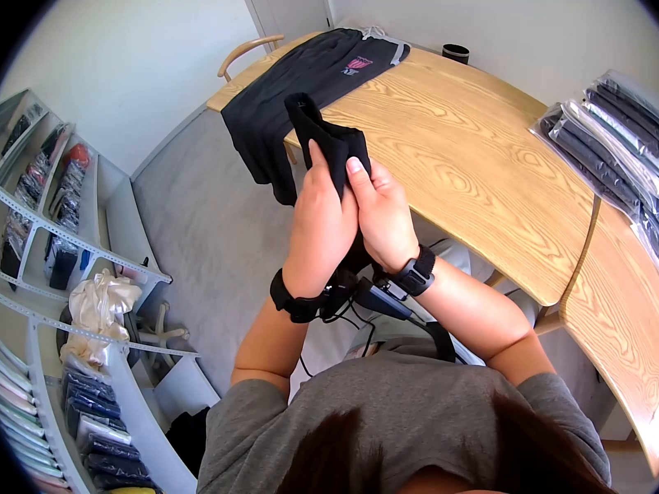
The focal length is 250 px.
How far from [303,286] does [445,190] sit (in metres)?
0.319

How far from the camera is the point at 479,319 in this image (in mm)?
240

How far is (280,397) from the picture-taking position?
0.272 metres

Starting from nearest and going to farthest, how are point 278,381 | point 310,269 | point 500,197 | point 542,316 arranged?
point 310,269 < point 278,381 < point 500,197 < point 542,316

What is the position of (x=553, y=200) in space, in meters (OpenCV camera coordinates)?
(0.449, -0.101, 0.356)

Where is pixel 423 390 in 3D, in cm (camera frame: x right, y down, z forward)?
(9.3, 14.5, 21.3)

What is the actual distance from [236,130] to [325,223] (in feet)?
1.969

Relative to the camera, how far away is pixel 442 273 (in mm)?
249

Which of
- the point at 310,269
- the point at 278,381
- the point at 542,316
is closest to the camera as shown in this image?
the point at 310,269

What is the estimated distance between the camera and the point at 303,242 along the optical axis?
10.09 inches

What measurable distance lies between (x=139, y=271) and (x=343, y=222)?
1.344 metres

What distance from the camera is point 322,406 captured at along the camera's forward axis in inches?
8.34

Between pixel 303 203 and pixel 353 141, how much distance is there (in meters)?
0.081

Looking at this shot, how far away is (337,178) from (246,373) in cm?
26.6

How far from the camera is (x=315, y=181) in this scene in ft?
0.840

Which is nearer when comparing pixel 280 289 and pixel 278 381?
pixel 280 289

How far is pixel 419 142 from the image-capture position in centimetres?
46.5

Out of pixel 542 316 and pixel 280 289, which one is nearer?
pixel 280 289

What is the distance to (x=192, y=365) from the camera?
98.4 centimetres

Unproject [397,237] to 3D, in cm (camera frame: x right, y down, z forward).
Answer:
(6.7, -1.0, 24.5)

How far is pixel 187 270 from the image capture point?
1.353m

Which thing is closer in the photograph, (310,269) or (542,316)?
(310,269)

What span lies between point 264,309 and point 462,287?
0.771ft
